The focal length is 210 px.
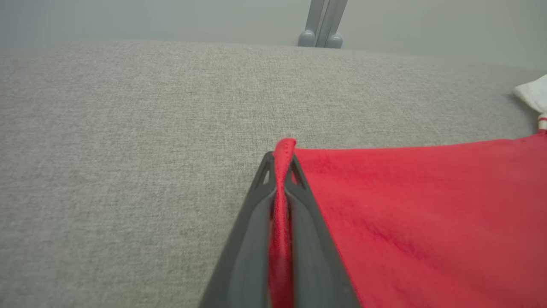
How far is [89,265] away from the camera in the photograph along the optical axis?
0.087 metres

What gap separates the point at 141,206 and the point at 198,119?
0.063 metres

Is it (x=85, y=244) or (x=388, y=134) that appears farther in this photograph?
(x=388, y=134)

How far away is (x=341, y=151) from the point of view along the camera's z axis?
133 millimetres

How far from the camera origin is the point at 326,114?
0.513 ft

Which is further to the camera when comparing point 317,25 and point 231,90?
point 317,25

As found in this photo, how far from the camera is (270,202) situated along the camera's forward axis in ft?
0.253

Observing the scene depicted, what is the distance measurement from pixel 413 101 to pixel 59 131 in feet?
0.862

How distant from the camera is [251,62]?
7.46 inches

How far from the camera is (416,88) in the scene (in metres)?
0.193

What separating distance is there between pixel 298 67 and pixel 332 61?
40 mm

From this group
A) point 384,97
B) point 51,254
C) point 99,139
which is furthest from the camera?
point 384,97

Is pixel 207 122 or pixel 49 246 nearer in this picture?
pixel 49 246

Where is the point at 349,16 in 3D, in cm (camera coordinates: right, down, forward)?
(17.6, -30.3, 47.7)

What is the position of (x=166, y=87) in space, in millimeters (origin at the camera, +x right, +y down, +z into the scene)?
(-81, -46, 157)

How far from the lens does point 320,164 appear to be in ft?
0.403

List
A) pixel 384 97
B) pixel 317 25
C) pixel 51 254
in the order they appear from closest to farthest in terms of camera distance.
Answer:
pixel 51 254, pixel 384 97, pixel 317 25

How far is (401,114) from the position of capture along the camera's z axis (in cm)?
16.6

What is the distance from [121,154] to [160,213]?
0.152 ft

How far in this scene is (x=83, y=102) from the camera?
0.459ft

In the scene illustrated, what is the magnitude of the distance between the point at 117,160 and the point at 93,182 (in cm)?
1.6

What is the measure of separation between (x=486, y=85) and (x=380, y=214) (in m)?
0.233

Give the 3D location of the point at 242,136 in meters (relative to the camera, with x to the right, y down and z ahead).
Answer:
(-0.021, -0.007, 0.136)
